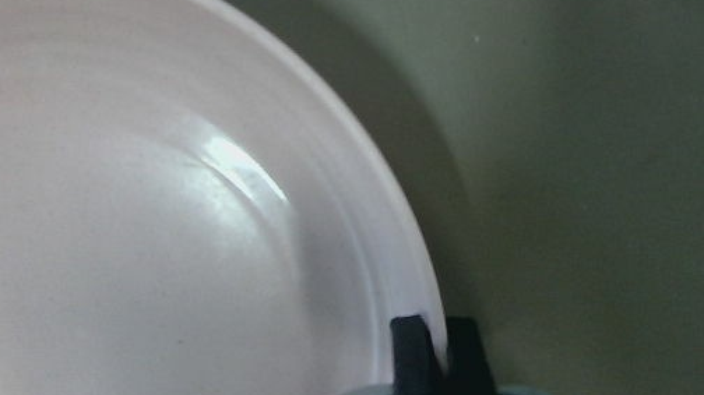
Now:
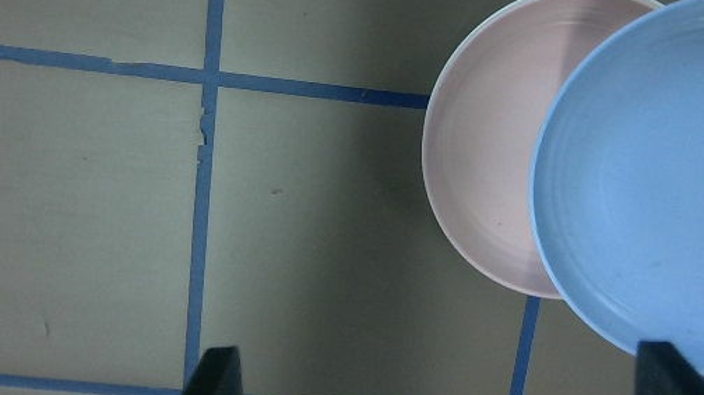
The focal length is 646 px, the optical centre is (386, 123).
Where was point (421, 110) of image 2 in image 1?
out of view
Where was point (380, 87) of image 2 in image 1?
out of view
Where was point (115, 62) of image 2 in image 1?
out of view
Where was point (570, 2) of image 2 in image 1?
out of view
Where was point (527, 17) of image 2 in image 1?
out of view
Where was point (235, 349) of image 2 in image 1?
on the gripper
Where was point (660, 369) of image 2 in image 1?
on the gripper
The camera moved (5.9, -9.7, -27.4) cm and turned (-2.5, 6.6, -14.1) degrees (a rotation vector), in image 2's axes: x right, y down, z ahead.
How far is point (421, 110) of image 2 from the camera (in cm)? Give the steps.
In image 1: out of view, so can't triangulate
Estimated depth ≈ 43.9 cm
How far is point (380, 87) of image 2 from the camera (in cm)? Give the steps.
In image 1: out of view, so can't triangulate
Estimated depth ≈ 43.4 cm
